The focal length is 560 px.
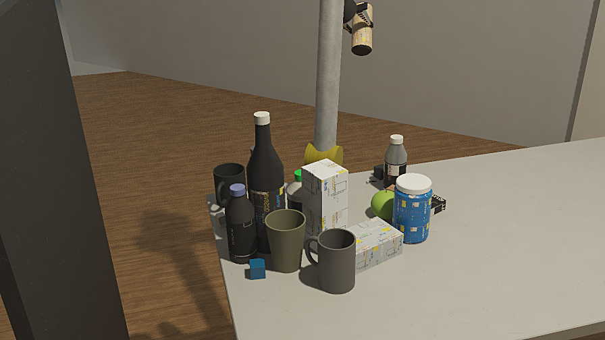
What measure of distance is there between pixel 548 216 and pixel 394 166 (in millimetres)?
366

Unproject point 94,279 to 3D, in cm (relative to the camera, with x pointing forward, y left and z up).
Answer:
(114.0, 42.7, -22.5)

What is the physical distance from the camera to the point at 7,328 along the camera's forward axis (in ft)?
7.427

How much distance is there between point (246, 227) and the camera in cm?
110.4

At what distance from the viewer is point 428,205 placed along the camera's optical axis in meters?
1.155

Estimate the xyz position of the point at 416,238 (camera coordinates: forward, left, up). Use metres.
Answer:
(1.179, -0.242, -0.146)

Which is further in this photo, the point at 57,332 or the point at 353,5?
the point at 353,5

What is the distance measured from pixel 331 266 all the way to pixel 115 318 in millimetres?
627

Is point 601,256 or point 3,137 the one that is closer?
point 3,137

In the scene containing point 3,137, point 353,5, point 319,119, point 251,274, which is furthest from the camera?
point 353,5

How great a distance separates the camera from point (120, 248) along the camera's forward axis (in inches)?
108.15

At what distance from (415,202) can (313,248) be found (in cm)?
23.5

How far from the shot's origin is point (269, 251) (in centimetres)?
116.8

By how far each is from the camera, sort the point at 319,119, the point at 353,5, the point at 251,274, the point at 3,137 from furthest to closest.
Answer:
1. the point at 353,5
2. the point at 319,119
3. the point at 251,274
4. the point at 3,137

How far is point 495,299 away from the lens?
102.5cm

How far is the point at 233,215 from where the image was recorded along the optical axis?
108.9 centimetres

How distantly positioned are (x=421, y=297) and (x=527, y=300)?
19.2cm

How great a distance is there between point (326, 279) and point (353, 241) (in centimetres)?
8.7

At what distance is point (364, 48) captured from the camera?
1416 millimetres

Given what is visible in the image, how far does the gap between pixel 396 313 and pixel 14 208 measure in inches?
25.52

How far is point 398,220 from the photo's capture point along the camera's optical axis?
3.860ft

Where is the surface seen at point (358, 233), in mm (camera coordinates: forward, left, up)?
(1142, -115, -131)
